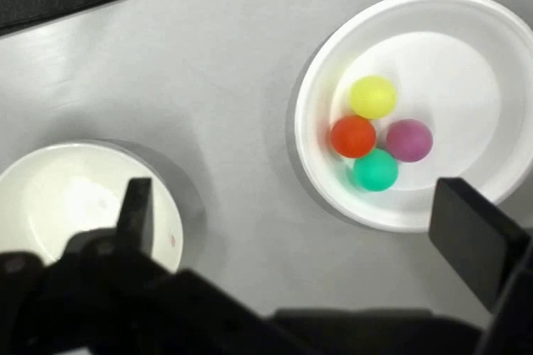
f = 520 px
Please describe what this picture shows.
The picture shows a dark gripper above a grey surface on which there are two white dishes, the one on the right containing a yellow, a red-orange, a green and a purple ball.
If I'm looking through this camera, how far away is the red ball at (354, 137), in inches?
roughly 18 in
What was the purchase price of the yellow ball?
The photo cannot indicate that.
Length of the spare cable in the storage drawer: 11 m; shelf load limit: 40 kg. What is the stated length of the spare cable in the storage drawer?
The stated length of the spare cable is 11 m.
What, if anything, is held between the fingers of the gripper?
The gripper is not holding anything between its fingers.
